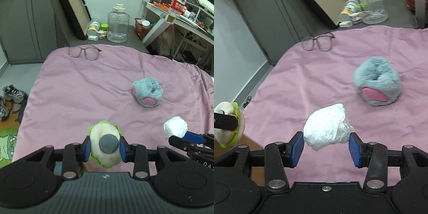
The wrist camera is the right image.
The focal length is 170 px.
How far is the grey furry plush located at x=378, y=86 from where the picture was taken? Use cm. About 27.4 centimeters
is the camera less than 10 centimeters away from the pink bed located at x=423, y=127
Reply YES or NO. NO
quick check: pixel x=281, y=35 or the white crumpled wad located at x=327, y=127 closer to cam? The white crumpled wad located at x=327, y=127
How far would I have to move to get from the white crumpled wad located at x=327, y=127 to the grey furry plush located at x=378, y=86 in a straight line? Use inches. About 6.8 inches
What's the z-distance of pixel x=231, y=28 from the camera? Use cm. About 122.2 centimeters
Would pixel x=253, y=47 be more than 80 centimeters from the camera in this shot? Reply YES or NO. YES
